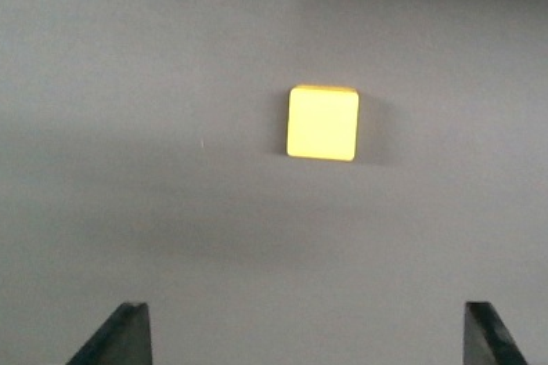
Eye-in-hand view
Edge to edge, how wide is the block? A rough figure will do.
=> I'd estimate 5 cm.
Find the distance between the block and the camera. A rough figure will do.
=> Around 39 cm.
